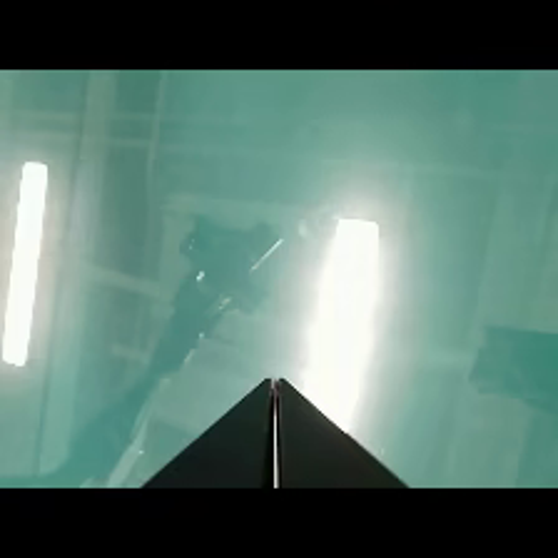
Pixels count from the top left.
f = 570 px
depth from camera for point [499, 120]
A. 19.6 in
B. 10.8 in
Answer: B.
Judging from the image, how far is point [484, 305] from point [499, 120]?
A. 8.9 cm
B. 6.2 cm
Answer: A.
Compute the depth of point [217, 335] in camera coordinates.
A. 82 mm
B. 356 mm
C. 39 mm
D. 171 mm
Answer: B.
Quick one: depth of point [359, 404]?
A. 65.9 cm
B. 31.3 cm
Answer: B.
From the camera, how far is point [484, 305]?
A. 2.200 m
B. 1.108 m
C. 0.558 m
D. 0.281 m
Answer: D.
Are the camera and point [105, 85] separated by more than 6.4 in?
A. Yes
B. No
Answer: A.
